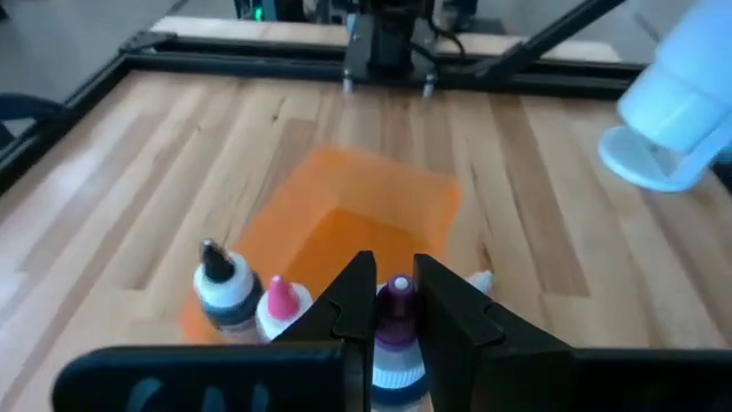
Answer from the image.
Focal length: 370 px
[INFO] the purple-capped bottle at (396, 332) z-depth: 9.6 centimetres.
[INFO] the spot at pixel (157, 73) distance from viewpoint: 51.2 centimetres.
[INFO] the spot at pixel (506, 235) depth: 34.0 centimetres.
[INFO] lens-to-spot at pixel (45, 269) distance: 30.1 centimetres.
